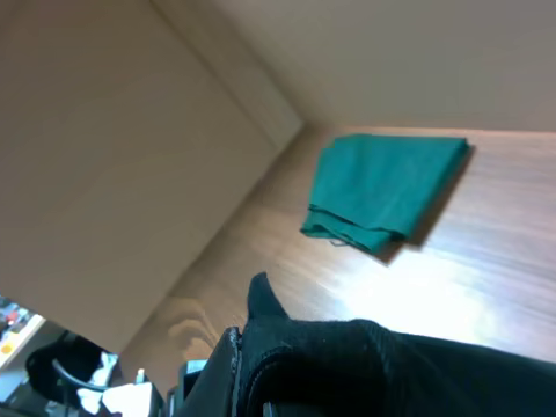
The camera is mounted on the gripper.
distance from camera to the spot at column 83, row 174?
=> 79.5 cm.
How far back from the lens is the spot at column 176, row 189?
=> 91.3 cm.
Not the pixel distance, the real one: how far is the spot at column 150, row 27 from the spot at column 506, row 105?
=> 69.9 cm.
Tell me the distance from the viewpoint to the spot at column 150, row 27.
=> 79.3 cm.
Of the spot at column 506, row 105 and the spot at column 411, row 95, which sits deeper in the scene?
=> The spot at column 411, row 95.
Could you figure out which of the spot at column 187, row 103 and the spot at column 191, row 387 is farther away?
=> The spot at column 187, row 103.
